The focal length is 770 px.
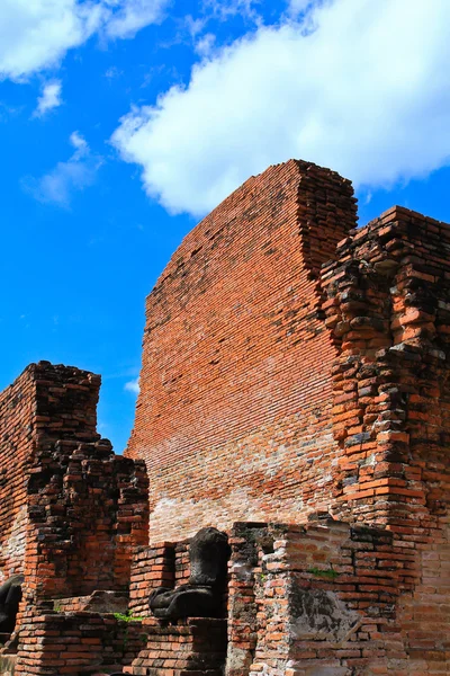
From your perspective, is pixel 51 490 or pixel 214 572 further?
pixel 51 490

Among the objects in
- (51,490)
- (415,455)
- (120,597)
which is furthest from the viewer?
(51,490)

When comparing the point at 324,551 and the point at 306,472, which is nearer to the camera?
the point at 324,551

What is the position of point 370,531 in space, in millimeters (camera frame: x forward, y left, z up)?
(5422, -1026, -1358)

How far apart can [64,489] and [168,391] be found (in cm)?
813

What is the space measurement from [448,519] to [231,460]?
9.04m

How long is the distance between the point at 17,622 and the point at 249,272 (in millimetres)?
8369

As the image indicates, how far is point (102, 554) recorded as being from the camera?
376 inches

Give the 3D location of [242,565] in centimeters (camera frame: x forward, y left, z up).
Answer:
(586, -13, -172)

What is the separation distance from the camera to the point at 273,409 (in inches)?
538

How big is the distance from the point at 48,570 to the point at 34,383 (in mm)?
2597

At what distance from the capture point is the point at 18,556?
9945mm

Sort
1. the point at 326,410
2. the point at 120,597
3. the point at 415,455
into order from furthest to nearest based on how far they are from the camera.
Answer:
the point at 326,410
the point at 120,597
the point at 415,455

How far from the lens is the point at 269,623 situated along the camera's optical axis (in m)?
5.07

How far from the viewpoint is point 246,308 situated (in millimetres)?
15219

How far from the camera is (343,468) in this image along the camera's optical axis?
6098mm

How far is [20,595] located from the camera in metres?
9.38

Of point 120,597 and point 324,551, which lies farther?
point 120,597

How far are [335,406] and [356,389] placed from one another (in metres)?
0.25

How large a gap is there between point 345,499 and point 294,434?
6958 millimetres

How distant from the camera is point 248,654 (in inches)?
216

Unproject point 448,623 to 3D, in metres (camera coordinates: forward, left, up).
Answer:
(5.55, -1.61, -2.05)

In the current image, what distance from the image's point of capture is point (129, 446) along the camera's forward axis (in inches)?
759
